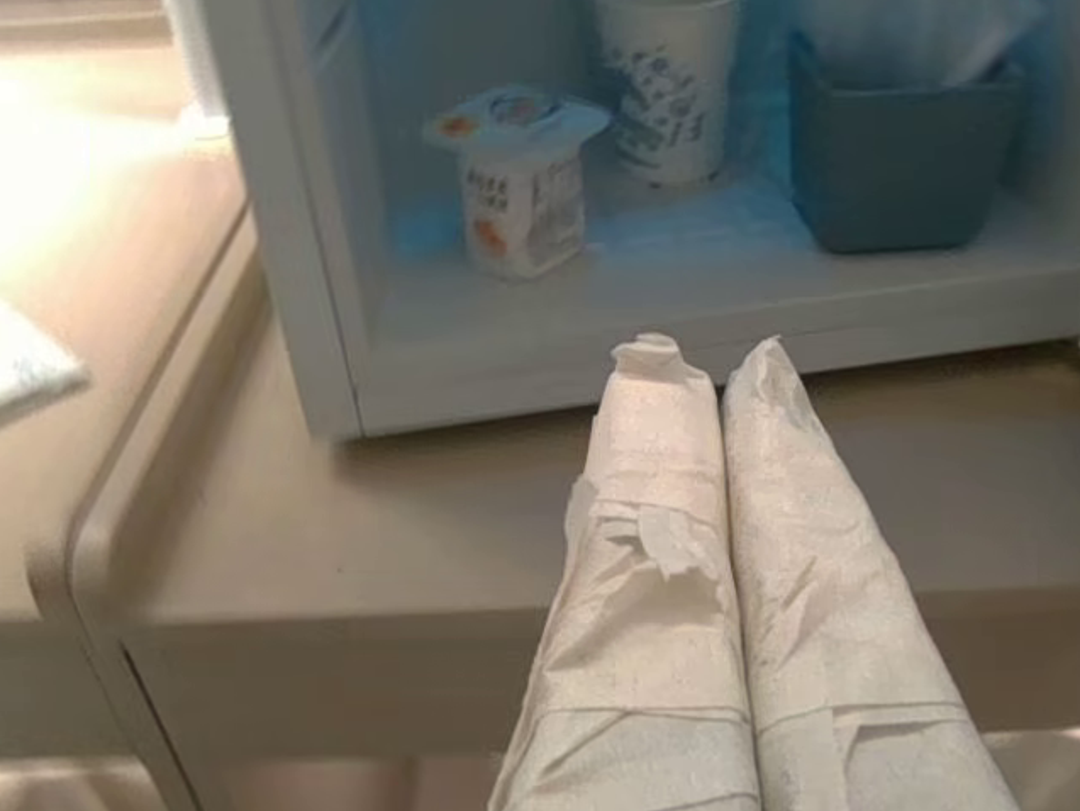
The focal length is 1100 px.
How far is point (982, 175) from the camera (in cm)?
45.9
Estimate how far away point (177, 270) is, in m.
0.610
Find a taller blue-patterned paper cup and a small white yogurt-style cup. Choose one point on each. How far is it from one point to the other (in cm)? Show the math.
Taller blue-patterned paper cup: at (667, 68), depth ≈ 50.3 cm
Small white yogurt-style cup: at (517, 182), depth ≈ 44.8 cm
Gap across the image ≈ 9.2 cm
Depth gap = 50.3 - 44.8 = 5.5 cm
Distance = sqrt(gap across the image^2 + depth gap^2) = sqrt(9.2^2 + 5.5^2) = 10.7 cm
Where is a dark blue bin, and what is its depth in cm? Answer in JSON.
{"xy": [899, 141], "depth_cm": 44.5}
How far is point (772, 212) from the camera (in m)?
0.518
